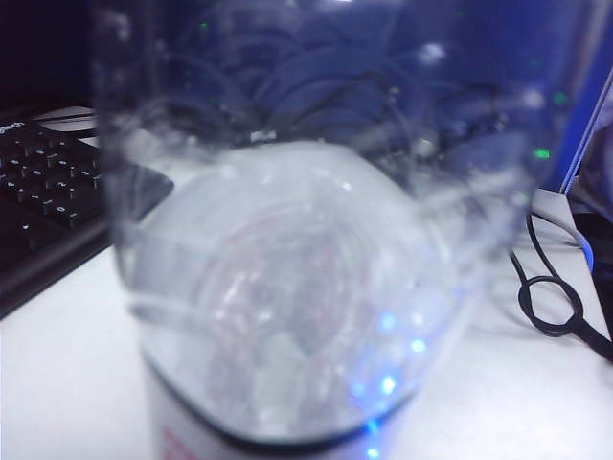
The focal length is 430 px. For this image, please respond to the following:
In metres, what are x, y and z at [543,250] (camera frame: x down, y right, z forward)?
(0.013, 0.155, 0.296)

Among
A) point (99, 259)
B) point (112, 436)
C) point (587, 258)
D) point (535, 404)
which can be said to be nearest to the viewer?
point (112, 436)

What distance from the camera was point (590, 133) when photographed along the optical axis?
1.129 feet

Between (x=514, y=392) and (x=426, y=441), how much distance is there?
0.176 feet

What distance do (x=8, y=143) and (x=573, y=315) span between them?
0.350 metres

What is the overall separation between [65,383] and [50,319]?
3.9 cm

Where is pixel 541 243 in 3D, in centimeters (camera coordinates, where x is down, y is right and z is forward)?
(0.9, 15.7, 30.3)

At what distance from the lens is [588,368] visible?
217mm

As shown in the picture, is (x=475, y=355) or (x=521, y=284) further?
(x=521, y=284)

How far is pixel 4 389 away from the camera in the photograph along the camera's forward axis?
16.8 cm

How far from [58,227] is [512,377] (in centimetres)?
24.4

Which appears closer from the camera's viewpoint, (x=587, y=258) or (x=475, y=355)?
(x=475, y=355)

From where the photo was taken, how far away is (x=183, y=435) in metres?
0.157

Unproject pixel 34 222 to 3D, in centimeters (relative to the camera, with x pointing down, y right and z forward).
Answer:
(-0.4, -14.6, 22.7)

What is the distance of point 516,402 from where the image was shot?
19.7 centimetres

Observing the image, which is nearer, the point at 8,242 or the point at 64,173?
the point at 8,242

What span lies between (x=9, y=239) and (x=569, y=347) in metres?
0.289

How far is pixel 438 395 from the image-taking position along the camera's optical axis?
0.196 metres

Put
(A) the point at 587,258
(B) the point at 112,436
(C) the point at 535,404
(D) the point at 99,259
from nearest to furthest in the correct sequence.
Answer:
(B) the point at 112,436
(C) the point at 535,404
(D) the point at 99,259
(A) the point at 587,258

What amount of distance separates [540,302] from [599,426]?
0.078 metres

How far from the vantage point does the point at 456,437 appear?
0.180 m

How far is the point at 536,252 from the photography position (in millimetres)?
293

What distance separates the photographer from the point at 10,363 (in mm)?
178
